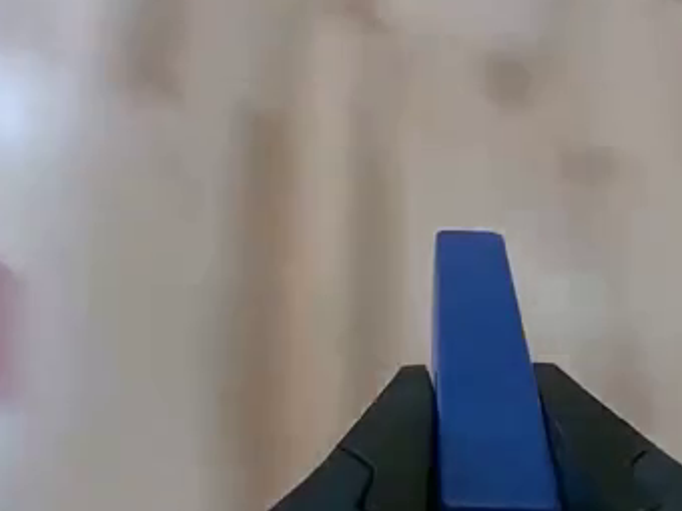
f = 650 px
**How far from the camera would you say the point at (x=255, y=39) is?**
It's roughly 401 millimetres from the lens.

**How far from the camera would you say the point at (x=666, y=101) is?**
It's roughly 308 millimetres from the lens.

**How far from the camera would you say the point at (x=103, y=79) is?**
It's roughly 423 millimetres from the lens.

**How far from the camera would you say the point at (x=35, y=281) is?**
It's roughly 376 millimetres from the lens.

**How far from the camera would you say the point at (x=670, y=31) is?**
It's roughly 323 millimetres from the lens.

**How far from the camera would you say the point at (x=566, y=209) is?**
It's roughly 302 millimetres from the lens.

